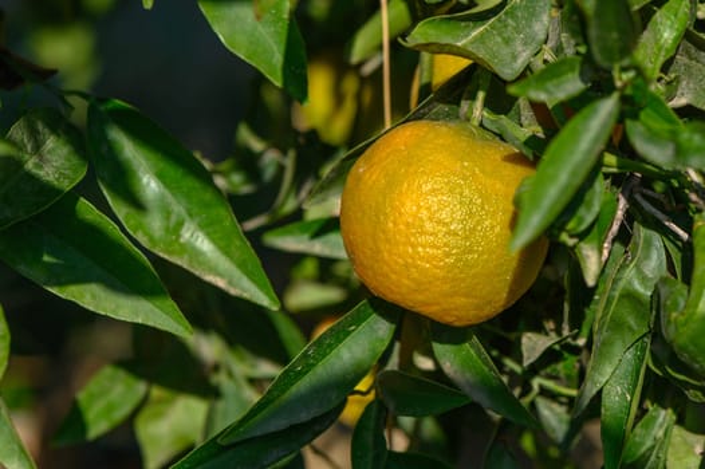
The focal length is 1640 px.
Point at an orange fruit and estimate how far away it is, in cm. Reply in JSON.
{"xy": [440, 223], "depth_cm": 49.6}
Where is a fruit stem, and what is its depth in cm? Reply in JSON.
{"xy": [480, 97], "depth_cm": 52.7}
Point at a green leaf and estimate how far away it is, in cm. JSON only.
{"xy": [172, 203], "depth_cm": 56.3}
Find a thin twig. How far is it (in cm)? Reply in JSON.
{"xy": [618, 216], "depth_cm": 50.9}
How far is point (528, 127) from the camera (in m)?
0.52
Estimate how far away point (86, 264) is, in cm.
54.6
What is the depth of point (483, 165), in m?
0.50
